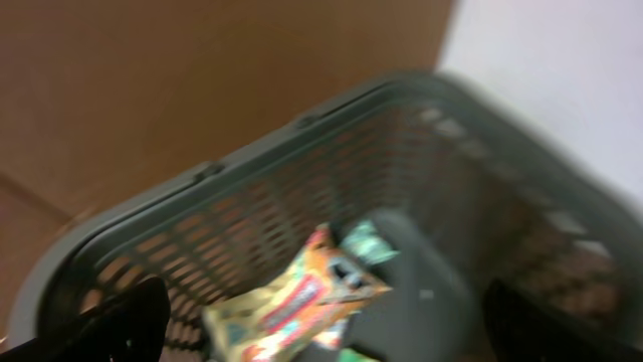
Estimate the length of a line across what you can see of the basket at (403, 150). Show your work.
Physical size ~ 45.5 cm
Edges: (80, 225), (617, 204)
Size in the image = sqrt((617 - 80)**2 + (225 - 204)**2) = 537 px
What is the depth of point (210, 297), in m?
0.427
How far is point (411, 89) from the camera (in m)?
0.367
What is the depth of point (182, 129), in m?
0.399
